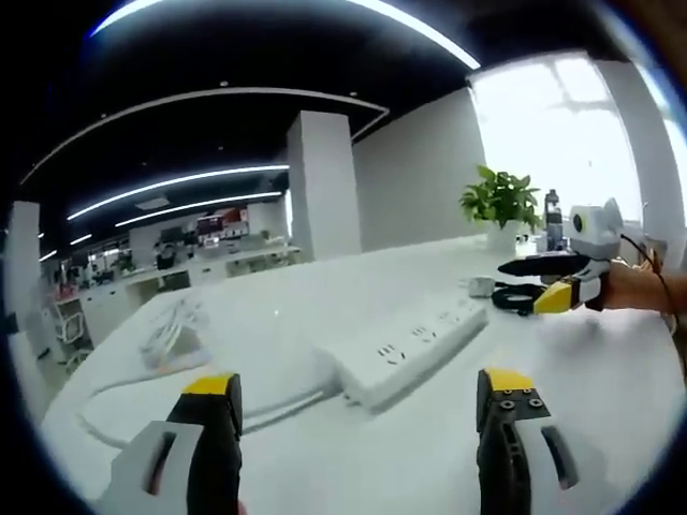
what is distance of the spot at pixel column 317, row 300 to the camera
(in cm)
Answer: 39.8
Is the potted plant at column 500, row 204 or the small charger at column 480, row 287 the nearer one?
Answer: small charger
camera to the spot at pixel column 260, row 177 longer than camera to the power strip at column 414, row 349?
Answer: Yes.
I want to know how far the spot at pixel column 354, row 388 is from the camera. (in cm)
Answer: 15.3
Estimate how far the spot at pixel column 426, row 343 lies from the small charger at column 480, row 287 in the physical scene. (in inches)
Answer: 8.8
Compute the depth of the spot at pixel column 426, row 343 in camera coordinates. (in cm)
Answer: 17.9
